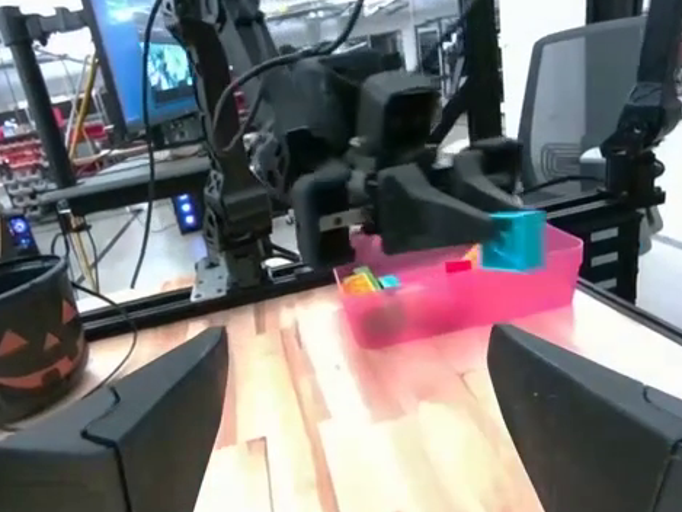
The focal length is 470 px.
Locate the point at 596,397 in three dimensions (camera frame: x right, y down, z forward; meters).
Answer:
(0.039, 0.022, 0.073)

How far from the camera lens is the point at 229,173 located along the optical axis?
58.5cm

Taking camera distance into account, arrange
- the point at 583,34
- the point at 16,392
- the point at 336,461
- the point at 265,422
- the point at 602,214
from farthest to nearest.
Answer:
the point at 583,34
the point at 602,214
the point at 16,392
the point at 265,422
the point at 336,461

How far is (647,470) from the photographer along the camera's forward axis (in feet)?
0.21

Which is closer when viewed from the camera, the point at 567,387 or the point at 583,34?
the point at 567,387

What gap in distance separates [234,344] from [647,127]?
2.109ft

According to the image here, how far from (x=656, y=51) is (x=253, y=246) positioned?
0.62 meters

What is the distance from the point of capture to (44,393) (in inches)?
18.03

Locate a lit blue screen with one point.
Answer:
(147, 61)

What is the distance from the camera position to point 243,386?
461 mm

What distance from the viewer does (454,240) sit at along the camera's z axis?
0.28 m

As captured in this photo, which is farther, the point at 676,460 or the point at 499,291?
the point at 499,291

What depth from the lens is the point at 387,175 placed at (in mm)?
293

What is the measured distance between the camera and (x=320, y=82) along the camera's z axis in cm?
36.0

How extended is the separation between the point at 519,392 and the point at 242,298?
574mm

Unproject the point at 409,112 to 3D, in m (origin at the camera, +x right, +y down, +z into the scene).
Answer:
(0.046, -0.097, 0.321)

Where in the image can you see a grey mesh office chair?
(583, 104)

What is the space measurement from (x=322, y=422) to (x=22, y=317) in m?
0.30

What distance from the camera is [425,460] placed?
33.9cm
